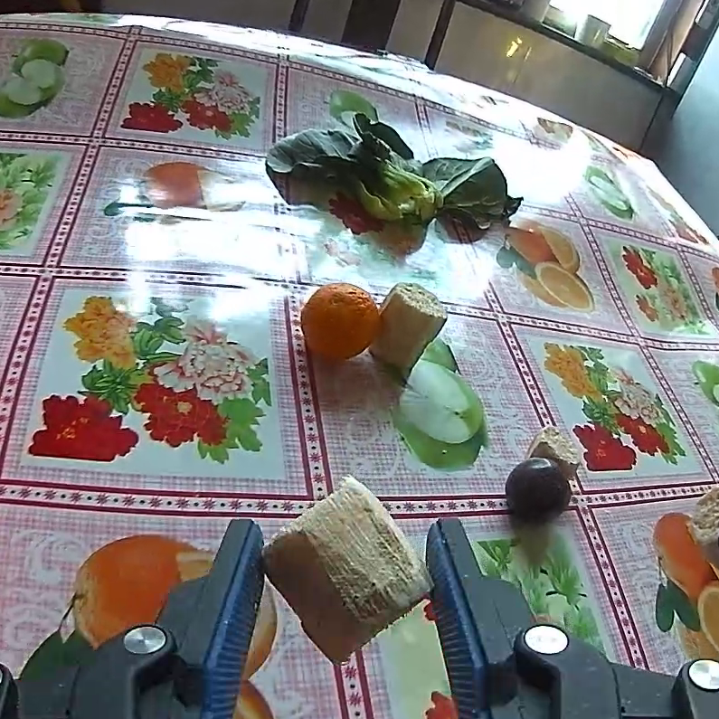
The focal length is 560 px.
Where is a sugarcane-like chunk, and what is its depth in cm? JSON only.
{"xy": [346, 581], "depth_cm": 10.3}
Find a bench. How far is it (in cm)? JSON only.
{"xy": [191, 468], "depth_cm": 20.0}
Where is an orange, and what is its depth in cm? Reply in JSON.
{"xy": [340, 320], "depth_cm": 24.2}
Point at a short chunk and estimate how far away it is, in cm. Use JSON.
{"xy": [554, 447], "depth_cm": 23.3}
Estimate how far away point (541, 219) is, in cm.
40.5
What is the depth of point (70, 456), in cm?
18.7
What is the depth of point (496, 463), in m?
0.244
